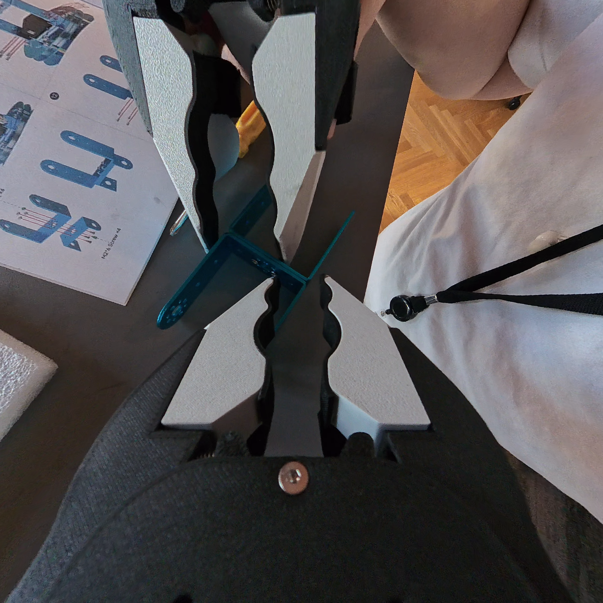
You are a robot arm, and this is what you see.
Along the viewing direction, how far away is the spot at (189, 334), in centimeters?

about 15.4 centimeters

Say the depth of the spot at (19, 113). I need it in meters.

about 0.161 meters

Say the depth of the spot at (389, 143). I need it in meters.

about 0.211 meters

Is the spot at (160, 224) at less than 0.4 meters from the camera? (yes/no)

yes

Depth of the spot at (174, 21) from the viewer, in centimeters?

about 10.3 centimeters

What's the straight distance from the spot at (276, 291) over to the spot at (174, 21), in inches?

about 4.7 inches

